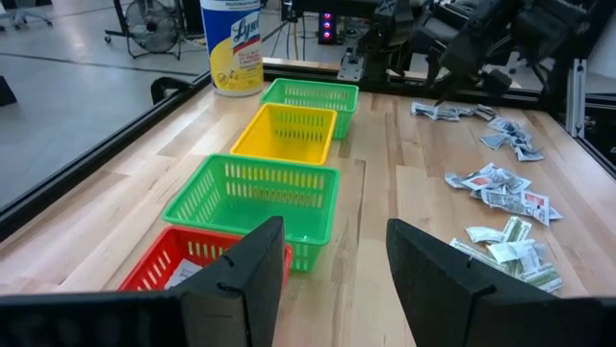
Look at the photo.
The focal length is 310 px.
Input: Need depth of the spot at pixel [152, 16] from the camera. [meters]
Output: ~3.574 m
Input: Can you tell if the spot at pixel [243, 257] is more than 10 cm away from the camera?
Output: no
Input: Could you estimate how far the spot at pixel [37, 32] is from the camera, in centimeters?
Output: ~429.9 cm
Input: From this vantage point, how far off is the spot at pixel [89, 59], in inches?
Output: ~138.5 in
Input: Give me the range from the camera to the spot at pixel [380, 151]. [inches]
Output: ~19.3 in
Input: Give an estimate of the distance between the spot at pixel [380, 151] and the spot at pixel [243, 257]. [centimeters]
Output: ~43.8 cm
